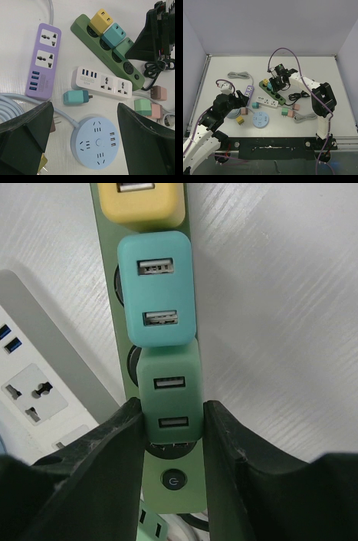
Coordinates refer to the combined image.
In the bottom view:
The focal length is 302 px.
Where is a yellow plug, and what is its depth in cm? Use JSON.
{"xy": [142, 202], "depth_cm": 9.5}
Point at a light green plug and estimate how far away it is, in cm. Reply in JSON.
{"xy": [170, 390], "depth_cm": 11.6}
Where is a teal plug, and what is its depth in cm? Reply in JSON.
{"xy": [156, 291], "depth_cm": 10.3}
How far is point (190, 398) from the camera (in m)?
0.117
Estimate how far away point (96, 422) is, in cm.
18.9
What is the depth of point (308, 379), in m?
0.189
